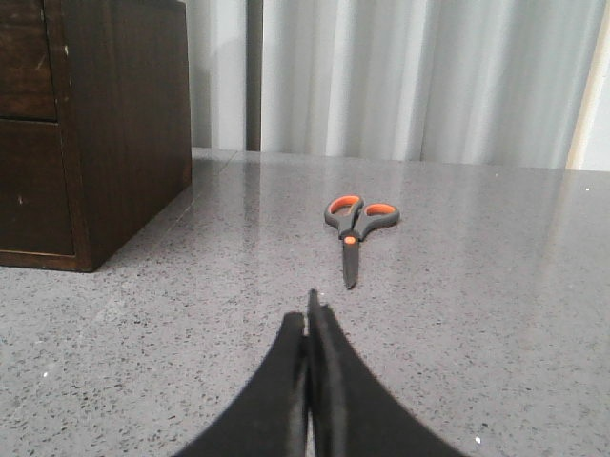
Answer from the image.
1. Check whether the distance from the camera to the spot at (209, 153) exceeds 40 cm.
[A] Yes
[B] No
[A]
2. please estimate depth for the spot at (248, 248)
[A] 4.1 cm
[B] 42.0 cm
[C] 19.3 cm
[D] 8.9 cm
[B]
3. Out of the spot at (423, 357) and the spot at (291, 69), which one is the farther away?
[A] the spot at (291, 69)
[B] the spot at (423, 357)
[A]
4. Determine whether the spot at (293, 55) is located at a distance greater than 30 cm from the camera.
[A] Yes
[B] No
[A]
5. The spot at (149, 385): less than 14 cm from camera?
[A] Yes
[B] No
[B]
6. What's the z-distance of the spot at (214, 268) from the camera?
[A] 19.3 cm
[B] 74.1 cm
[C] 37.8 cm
[C]
